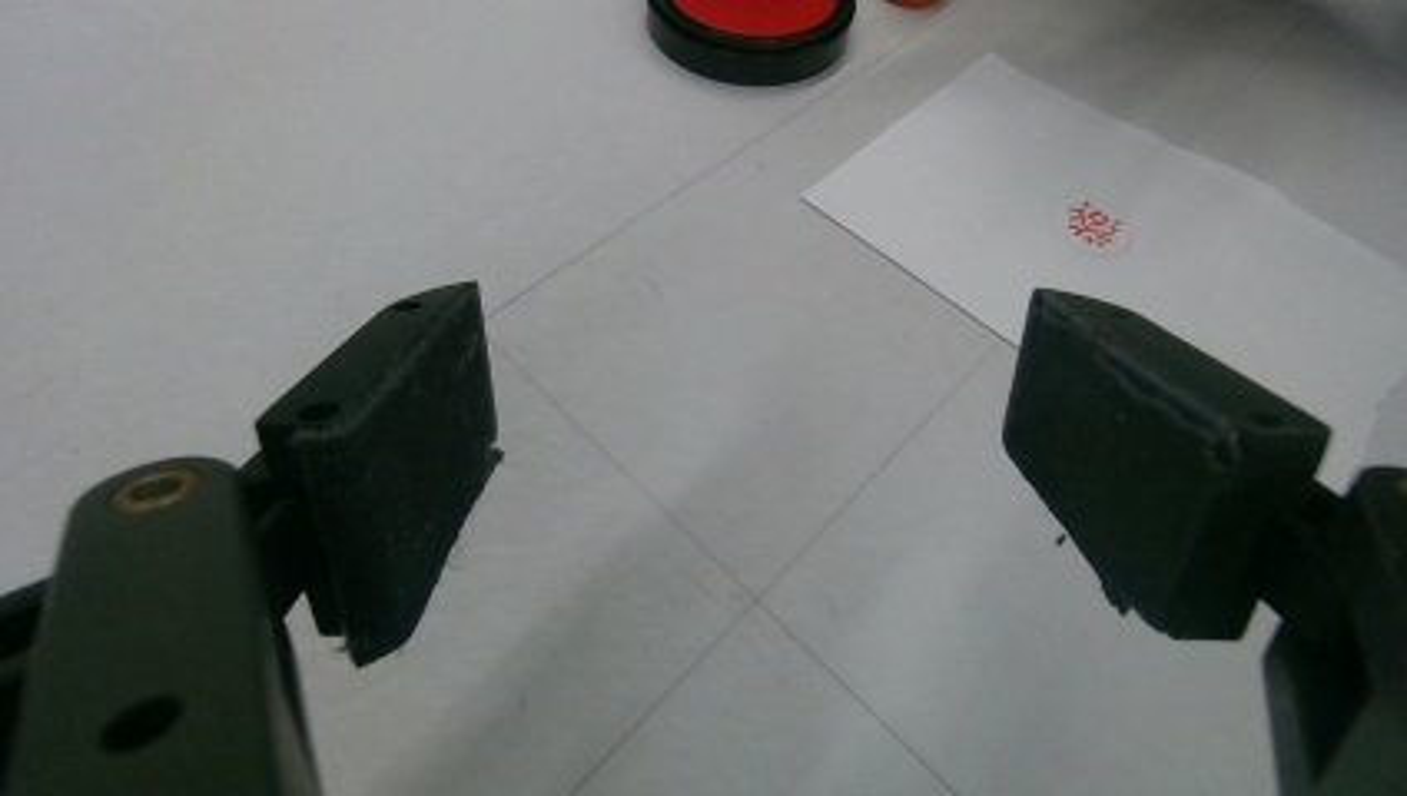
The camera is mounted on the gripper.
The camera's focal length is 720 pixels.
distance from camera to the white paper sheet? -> 21.2 cm.
